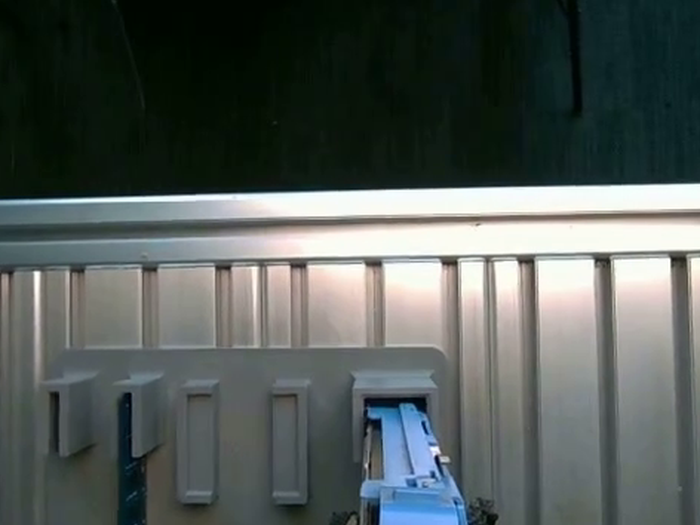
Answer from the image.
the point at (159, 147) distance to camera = 113.9 cm
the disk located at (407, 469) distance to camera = 17.7 cm
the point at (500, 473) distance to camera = 29.6 cm
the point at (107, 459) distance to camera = 29.9 cm
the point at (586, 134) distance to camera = 109.3 cm
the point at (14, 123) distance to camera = 115.8 cm
